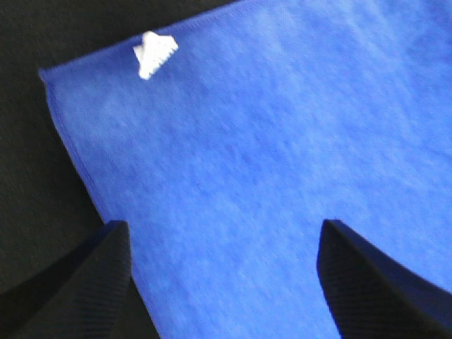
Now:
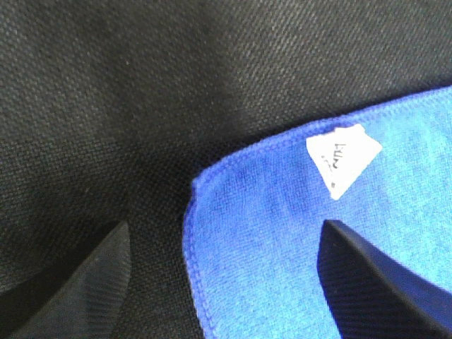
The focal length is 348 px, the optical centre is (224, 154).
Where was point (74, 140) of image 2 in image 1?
out of view
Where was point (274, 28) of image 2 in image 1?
out of view
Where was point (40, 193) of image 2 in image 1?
out of view
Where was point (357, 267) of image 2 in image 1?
on the gripper
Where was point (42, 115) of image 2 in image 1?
out of view
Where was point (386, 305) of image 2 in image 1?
on the gripper
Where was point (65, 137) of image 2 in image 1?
out of view
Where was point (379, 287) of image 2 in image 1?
on the gripper
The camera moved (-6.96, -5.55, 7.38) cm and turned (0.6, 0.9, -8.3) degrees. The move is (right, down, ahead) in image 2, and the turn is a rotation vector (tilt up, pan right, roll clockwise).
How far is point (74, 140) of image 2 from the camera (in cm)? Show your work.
Same point in image 1: out of view, so can't triangulate
Estimated depth ≈ 11.5 cm
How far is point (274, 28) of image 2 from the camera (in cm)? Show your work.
Same point in image 1: out of view, so can't triangulate
Estimated depth ≈ 12.6 cm
